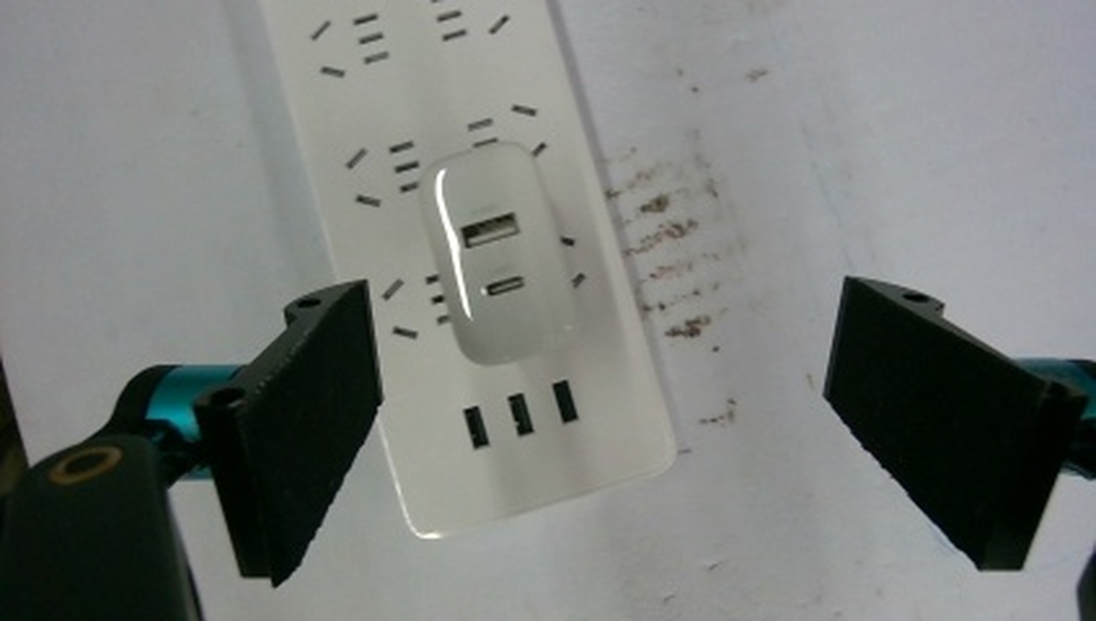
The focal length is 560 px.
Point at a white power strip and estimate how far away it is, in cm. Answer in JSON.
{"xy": [425, 78], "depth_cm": 17.2}
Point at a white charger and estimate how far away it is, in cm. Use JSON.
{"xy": [492, 231], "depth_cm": 17.0}
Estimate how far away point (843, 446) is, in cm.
19.8
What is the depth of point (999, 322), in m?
0.20
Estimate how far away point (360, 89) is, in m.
0.17
